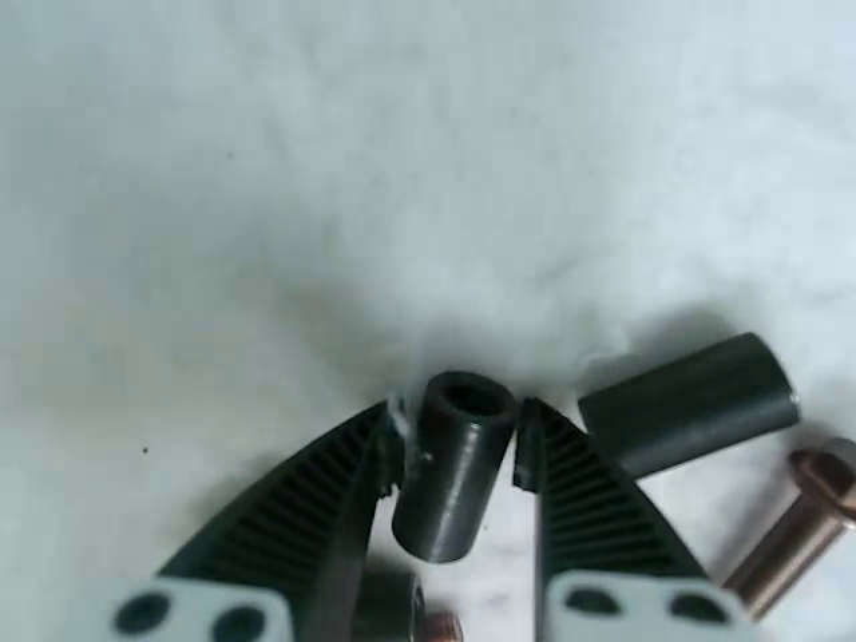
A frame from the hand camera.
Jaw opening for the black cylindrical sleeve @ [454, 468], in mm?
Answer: About 18 mm.
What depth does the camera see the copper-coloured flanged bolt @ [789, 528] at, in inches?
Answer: About 4.8 in.
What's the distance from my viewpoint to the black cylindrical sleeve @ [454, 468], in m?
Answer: About 0.113 m.
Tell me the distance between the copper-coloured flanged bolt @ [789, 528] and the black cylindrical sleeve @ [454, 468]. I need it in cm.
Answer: About 6.9 cm.
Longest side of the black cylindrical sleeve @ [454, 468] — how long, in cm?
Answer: About 3.9 cm.
